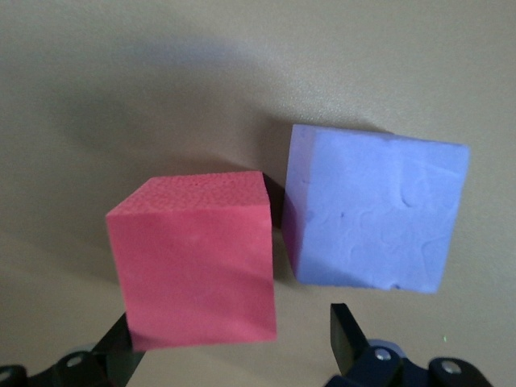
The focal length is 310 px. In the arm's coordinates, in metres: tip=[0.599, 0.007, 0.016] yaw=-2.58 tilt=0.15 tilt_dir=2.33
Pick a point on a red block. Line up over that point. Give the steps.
Red block: at (190, 237)
Spot straight below the gripper: (240, 286)
Gap right in the picture ~ -0.016 m
Gap up in the picture ~ 0.056 m
Picture right, in the arm's axes = (cos(yaw), sin(yaw)) = (cos(-2.58), sin(-2.58)) = (-0.846, -0.533)
Picture up, in the arm's axes = (-sin(yaw), cos(yaw)) = (0.533, -0.846)
Move = gap right * picture right + gap up * picture up = -0.016 * (-0.846, -0.533) + 0.056 * (0.533, -0.846) = (0.043, -0.039) m
New position = tip + move = (0.599, 0.007) + (0.043, -0.039) = (0.642, -0.032) m
Length of the move = sqrt(0.043**2 + (-0.039)**2) = 0.058 m
Lined up to begin with (within 0.02 m)? 0.058 >= 0.02, so no
